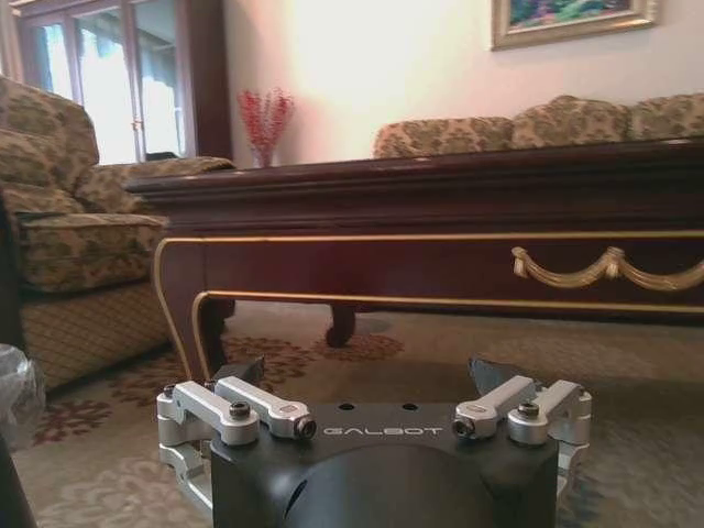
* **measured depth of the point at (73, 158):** 64.8 inches
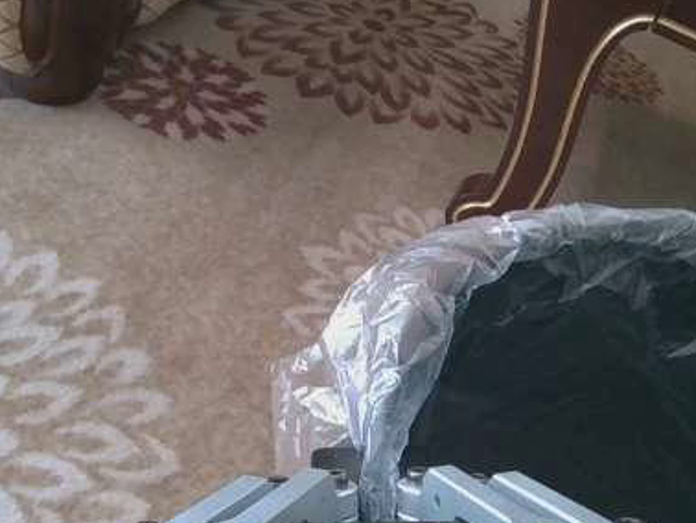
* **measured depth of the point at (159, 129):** 33.6 inches
